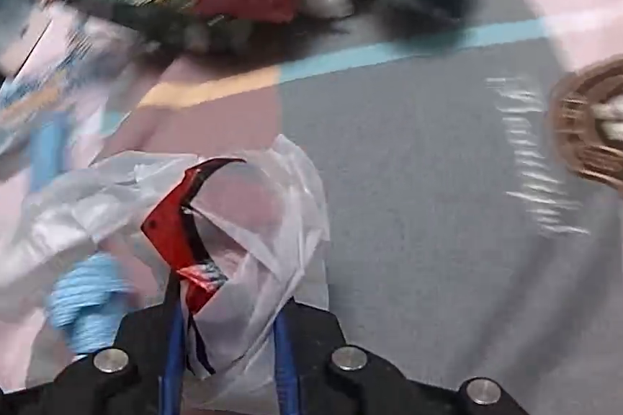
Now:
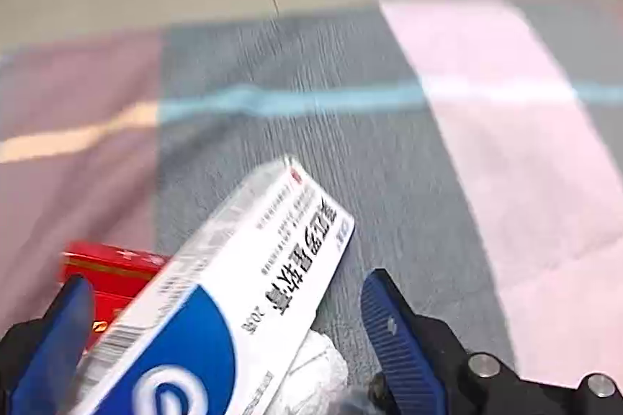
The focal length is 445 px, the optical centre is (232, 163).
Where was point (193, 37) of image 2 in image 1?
out of view
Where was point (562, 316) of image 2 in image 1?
out of view
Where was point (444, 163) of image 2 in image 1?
out of view
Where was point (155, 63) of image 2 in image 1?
out of view
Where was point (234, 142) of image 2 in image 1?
out of view
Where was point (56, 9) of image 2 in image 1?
out of view
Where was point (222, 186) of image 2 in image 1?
out of view
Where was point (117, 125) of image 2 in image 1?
out of view
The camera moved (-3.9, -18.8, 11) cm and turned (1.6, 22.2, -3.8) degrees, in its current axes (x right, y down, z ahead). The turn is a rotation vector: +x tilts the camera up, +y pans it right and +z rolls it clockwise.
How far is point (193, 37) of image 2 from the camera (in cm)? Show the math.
Match in image 1: out of view, so can't triangulate
Depth ≈ 27.3 cm
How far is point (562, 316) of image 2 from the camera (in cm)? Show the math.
Match in image 1: out of view, so can't triangulate
Depth ≈ 16.1 cm
